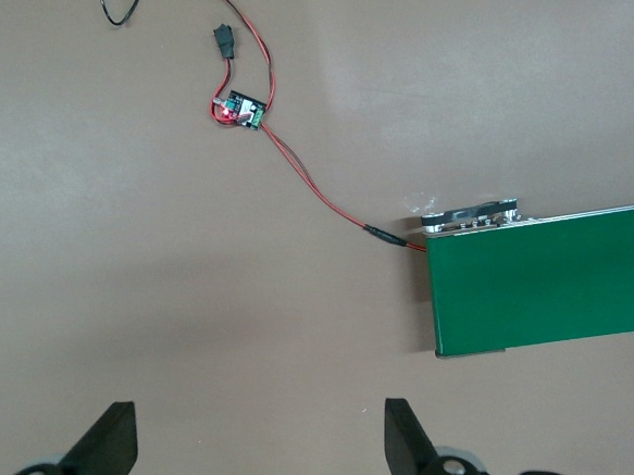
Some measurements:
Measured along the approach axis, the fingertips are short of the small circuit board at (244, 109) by 385 mm.
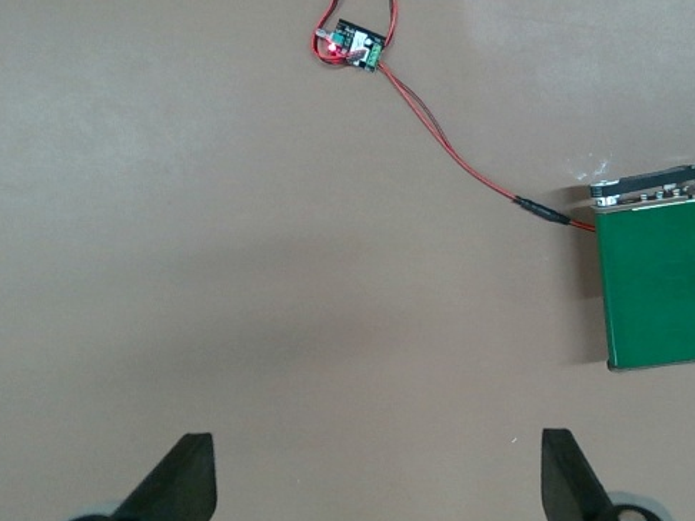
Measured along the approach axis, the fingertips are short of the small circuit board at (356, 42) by 384 mm.
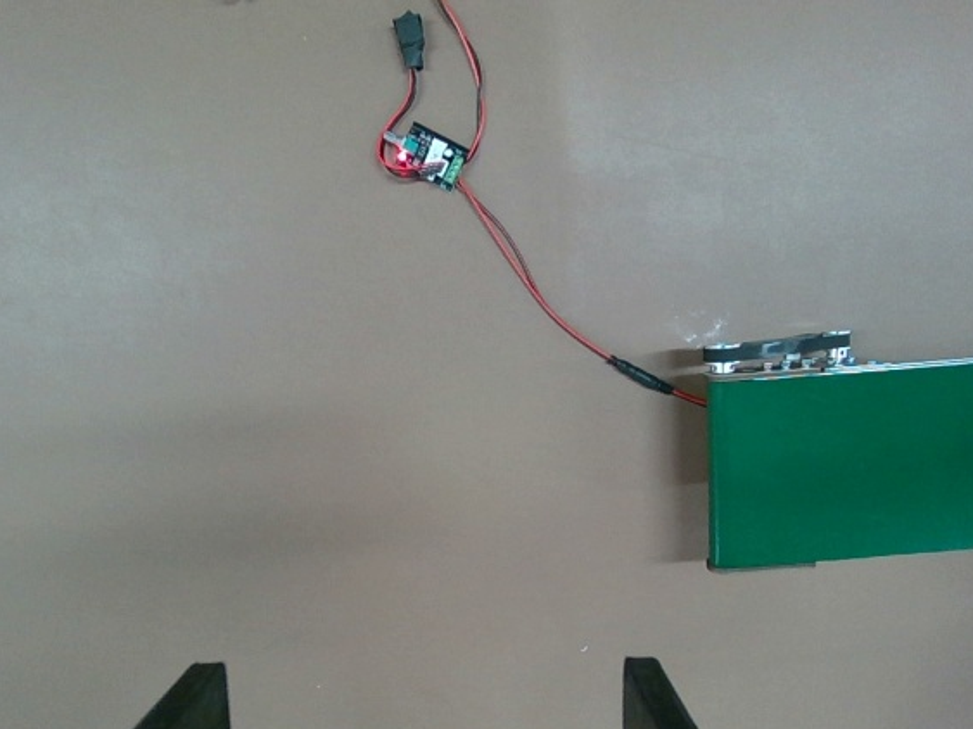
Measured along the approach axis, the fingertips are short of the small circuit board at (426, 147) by 377 mm.
